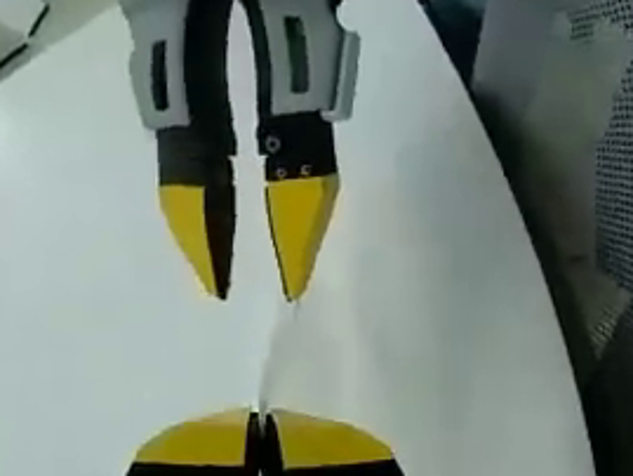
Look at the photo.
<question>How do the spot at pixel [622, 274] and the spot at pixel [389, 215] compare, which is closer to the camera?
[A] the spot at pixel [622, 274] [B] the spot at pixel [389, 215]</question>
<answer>[A]</answer>
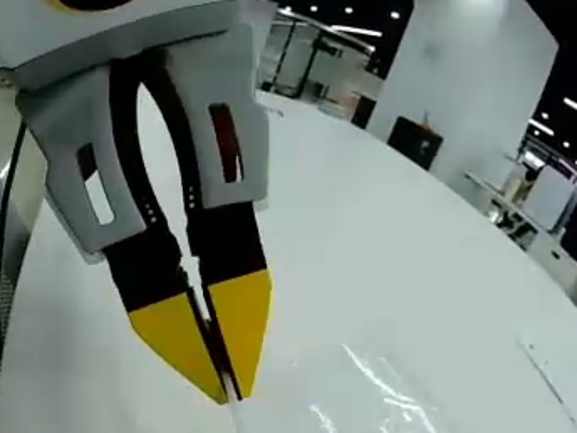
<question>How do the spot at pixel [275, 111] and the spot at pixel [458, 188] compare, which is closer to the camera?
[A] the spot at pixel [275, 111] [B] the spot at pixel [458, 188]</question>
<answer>[A]</answer>
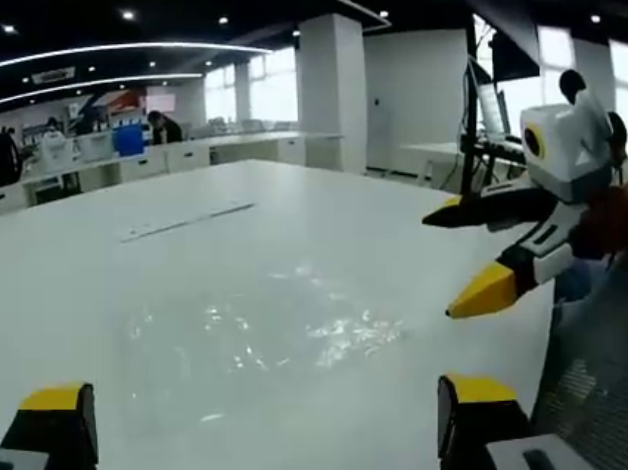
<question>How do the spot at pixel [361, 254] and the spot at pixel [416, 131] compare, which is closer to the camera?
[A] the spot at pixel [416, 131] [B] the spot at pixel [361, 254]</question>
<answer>[B]</answer>
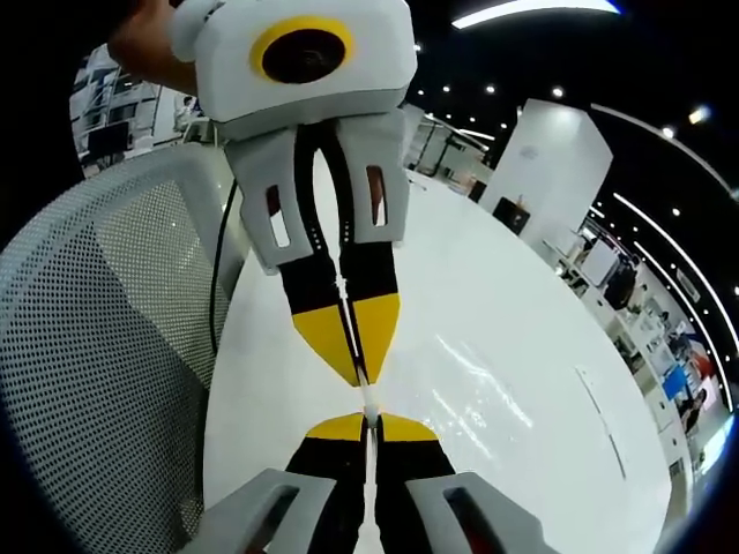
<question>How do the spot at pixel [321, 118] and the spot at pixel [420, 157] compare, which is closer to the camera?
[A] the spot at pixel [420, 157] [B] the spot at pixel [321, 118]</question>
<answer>[B]</answer>
